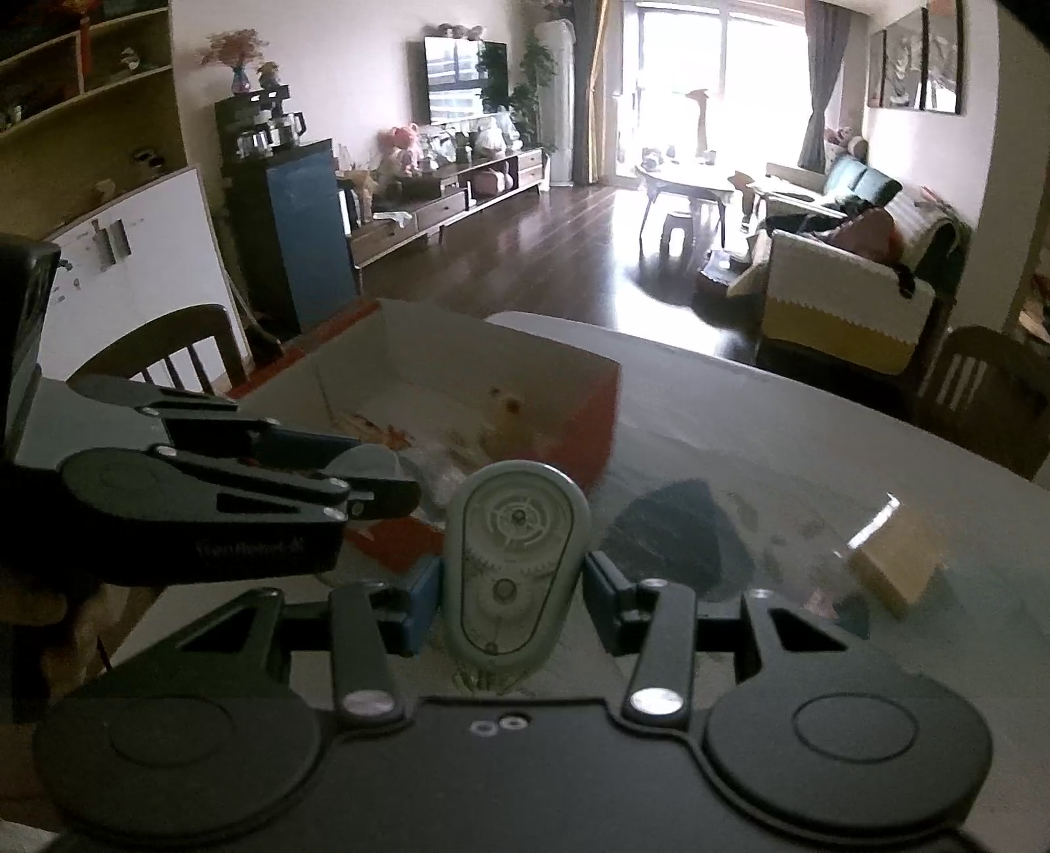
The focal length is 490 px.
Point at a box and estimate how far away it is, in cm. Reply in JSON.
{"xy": [604, 394], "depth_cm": 37.7}
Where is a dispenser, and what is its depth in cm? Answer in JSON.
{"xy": [517, 558], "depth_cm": 13.6}
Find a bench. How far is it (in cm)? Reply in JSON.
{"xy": [821, 427], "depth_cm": 48.6}
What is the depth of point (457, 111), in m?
2.961
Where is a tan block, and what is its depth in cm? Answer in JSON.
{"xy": [896, 558], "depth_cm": 32.3}
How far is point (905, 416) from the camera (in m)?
1.560
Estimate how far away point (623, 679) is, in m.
0.304
